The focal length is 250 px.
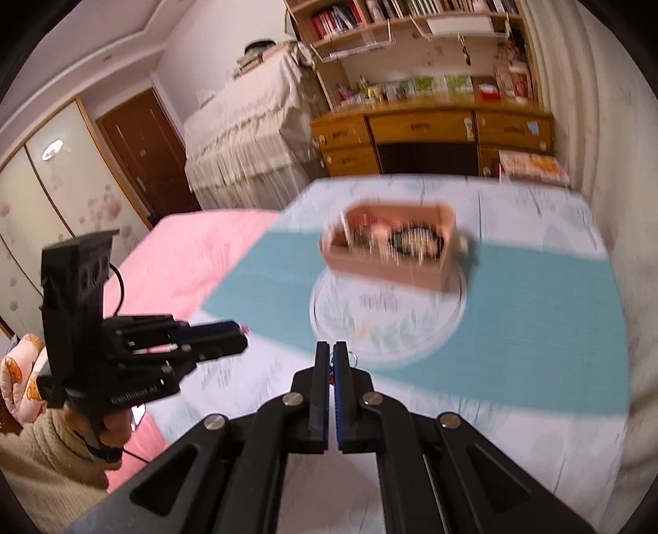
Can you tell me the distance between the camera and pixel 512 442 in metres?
0.14

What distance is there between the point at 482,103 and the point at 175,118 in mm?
3441

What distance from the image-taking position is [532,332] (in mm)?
202

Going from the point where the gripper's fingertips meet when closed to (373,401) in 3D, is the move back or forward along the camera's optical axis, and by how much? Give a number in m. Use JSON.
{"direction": "back", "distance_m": 0.051}

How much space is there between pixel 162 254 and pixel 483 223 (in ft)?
4.58

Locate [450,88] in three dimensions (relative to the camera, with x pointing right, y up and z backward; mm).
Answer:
(710, 1144, -1019)

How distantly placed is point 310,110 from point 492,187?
125.7cm

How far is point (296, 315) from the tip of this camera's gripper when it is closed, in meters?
0.22

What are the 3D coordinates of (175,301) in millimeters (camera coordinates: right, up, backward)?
(-537, -64, -754)

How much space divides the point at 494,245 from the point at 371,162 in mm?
1048

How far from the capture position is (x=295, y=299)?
36.4 centimetres

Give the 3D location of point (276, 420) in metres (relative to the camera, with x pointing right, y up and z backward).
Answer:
(-0.016, -0.042, -0.068)

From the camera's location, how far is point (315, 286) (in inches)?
14.55

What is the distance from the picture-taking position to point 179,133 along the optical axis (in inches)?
99.08

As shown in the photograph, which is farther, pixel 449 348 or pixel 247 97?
pixel 247 97

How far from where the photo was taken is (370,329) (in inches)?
11.27

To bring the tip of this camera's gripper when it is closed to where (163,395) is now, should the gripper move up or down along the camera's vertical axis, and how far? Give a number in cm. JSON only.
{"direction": "down", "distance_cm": 3.0}

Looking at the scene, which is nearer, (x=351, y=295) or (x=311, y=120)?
(x=351, y=295)

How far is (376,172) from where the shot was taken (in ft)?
3.99

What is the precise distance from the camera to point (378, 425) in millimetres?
71

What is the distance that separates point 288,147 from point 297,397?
4.720 feet

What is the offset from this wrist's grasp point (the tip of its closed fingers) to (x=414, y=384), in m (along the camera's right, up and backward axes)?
(0.082, -0.063, -0.094)

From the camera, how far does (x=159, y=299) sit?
0.81m

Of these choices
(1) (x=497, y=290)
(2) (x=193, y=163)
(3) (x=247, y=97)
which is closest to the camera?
(1) (x=497, y=290)

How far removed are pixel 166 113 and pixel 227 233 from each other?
9.908ft

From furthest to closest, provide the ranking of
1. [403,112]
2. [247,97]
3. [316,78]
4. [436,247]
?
1. [247,97]
2. [316,78]
3. [403,112]
4. [436,247]

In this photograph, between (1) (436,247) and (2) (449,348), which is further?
(1) (436,247)
